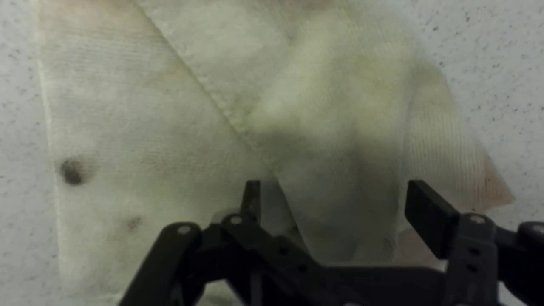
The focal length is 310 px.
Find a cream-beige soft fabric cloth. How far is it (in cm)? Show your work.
Position in the image: (212, 94)
Edge pixels: (50, 154), (458, 112)
Size in the image = sqrt((458 - 50)^2 + (154 - 112)^2) = 410 px
Physical size: about 21.5 cm
Distance = focal length * physical size / size in the image = 310 * 21.5 / 410 = 16.3 cm
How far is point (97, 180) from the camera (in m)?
0.164
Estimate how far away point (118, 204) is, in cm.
17.0
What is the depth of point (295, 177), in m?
0.169
